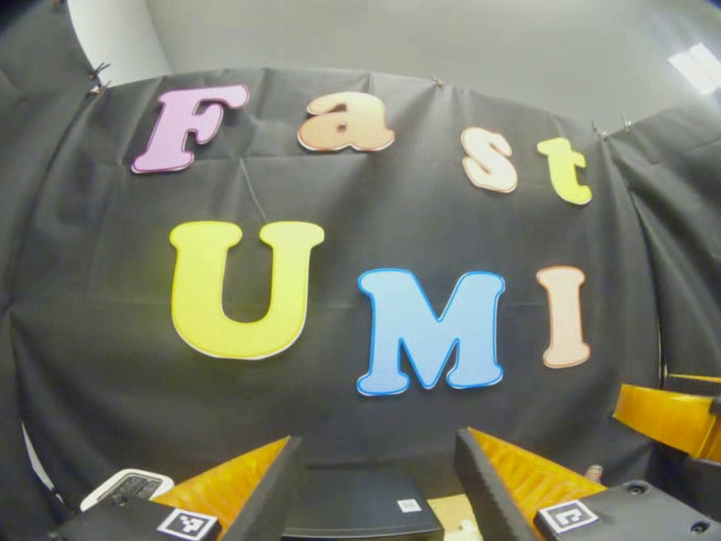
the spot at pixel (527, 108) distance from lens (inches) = 39.9
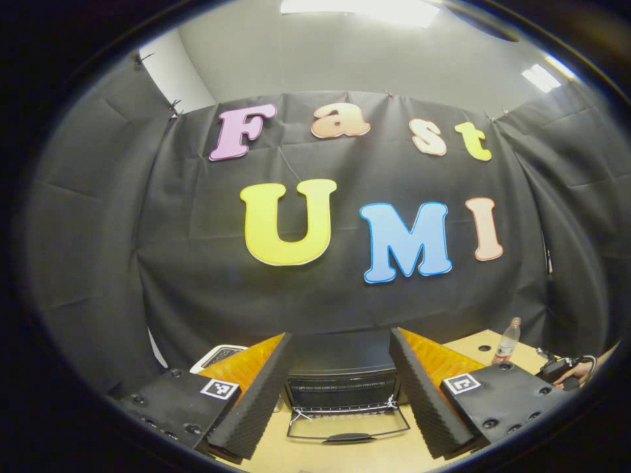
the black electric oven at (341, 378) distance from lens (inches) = 13.9
